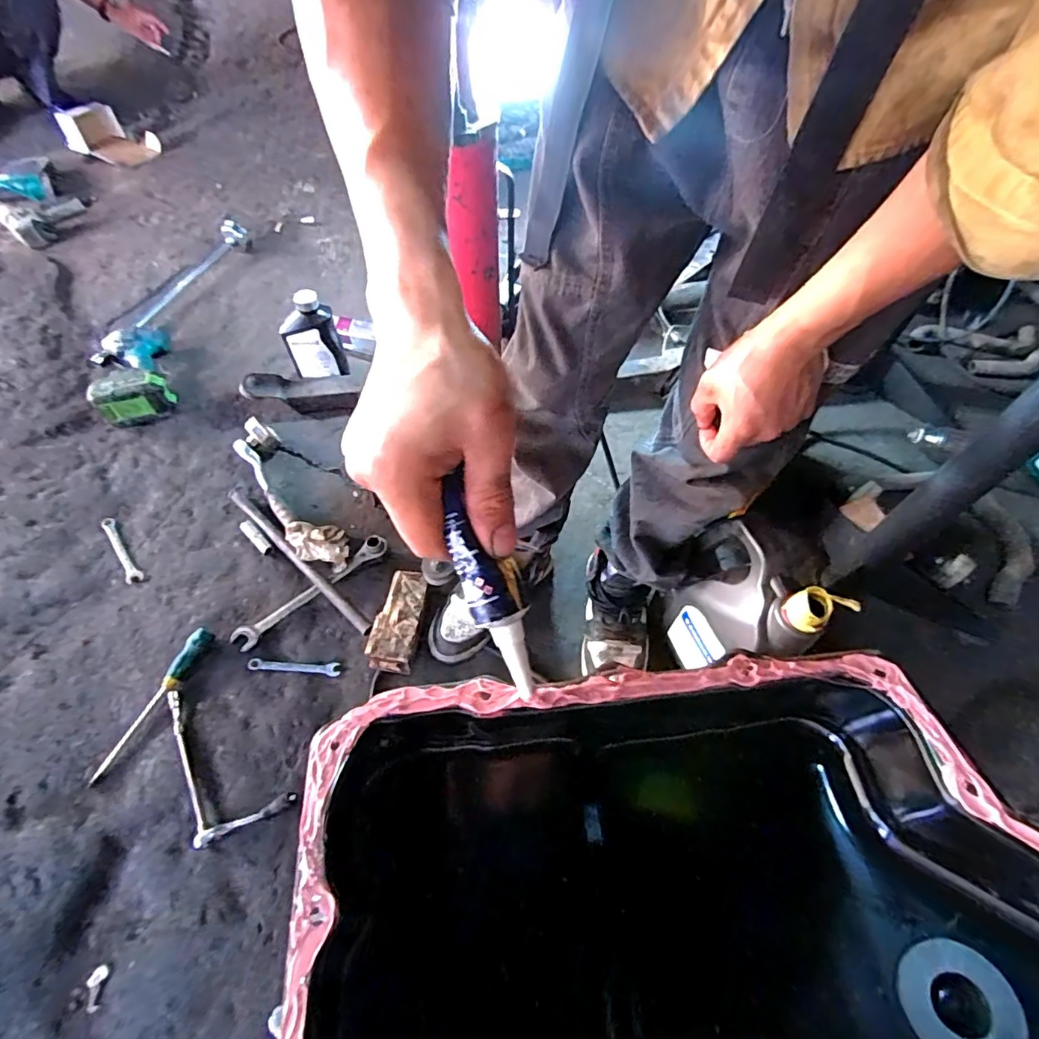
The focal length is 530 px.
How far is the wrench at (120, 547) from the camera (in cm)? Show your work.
Edge pixels: (108, 517), (137, 584)
Actual size across the line of sight ≈ 12.8 cm
Apparent size = √((137 − 108)² + (584 − 517)²) = 73 px
Distance = focal length × actual size / apparent size = 530 × 12.8 / 73 = 92.9 cm
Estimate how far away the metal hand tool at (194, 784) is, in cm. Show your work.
Edge pixels: (176, 690), (205, 849)
Actual size across the line of sight ≈ 22.1 cm
Apparent size = √((205 − 176)² + (849 − 690)²) = 162 px
Distance = focal length × actual size / apparent size = 530 × 22.1 / 162 = 72.3 cm
